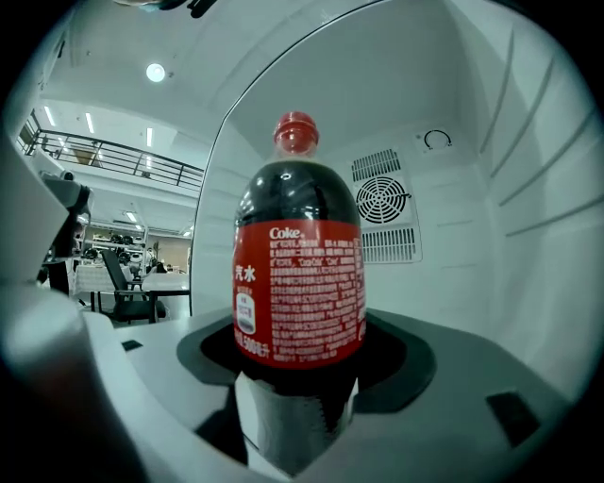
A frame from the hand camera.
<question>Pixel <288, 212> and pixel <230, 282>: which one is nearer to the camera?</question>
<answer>Pixel <288, 212>.</answer>
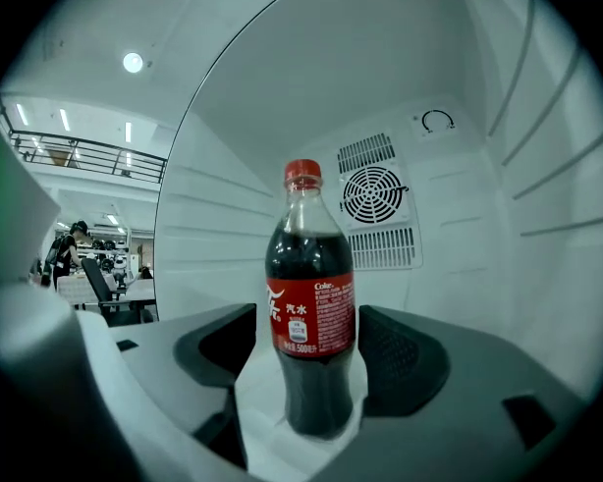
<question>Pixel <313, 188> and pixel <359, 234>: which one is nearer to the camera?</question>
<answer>Pixel <313, 188>.</answer>
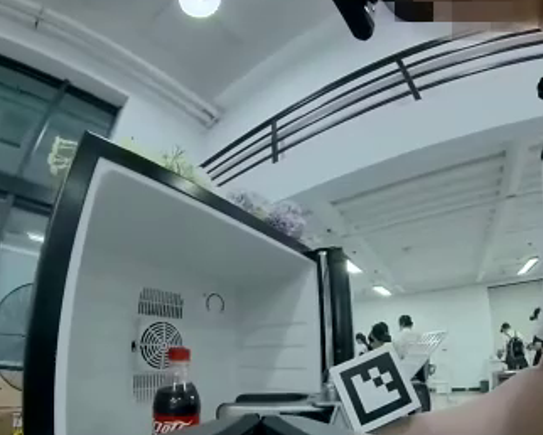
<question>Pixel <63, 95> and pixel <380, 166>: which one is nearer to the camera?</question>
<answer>Pixel <380, 166>.</answer>
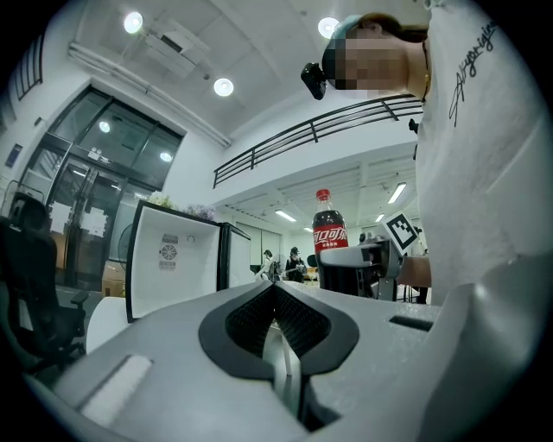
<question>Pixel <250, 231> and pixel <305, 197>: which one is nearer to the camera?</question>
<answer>Pixel <305, 197>.</answer>
